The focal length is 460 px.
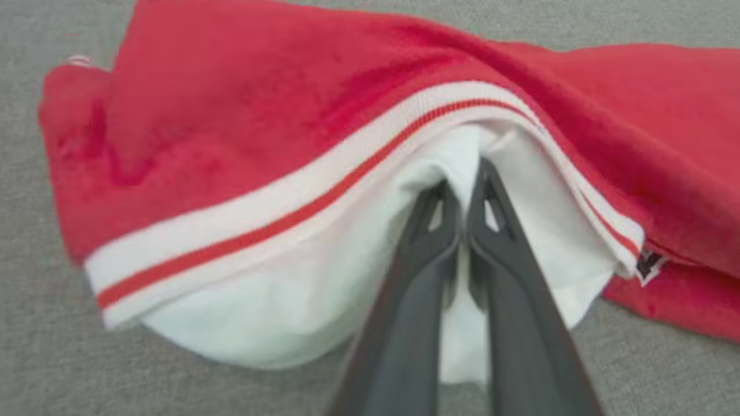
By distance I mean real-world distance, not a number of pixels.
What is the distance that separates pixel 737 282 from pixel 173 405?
0.192 metres

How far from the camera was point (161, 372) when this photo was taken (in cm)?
14.7

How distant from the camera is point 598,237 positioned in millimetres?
111

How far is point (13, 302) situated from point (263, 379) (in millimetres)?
76

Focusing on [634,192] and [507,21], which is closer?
[634,192]

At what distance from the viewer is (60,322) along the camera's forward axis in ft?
0.494

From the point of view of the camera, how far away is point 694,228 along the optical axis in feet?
0.447

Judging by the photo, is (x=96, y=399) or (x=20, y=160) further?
(x=20, y=160)

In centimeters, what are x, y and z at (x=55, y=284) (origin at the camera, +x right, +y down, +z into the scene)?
(-9.3, 2.2, 15.5)

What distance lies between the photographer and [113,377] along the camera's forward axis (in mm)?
146

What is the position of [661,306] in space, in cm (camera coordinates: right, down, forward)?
(10.5, 3.7, 15.5)

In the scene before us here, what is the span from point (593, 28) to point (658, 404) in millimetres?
192

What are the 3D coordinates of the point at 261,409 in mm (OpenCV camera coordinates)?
(-30, 57, 144)

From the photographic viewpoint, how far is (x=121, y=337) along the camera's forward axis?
0.150 metres

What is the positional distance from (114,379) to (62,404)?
1.3cm

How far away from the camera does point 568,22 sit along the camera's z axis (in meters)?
0.235

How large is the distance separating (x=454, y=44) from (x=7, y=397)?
15.3cm

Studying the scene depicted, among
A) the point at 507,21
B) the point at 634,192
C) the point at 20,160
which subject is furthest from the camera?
the point at 507,21

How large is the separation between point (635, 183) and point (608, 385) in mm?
71

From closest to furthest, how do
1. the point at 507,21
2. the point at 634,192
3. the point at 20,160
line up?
1. the point at 634,192
2. the point at 20,160
3. the point at 507,21

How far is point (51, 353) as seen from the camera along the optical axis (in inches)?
5.79

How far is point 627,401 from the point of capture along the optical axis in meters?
0.149
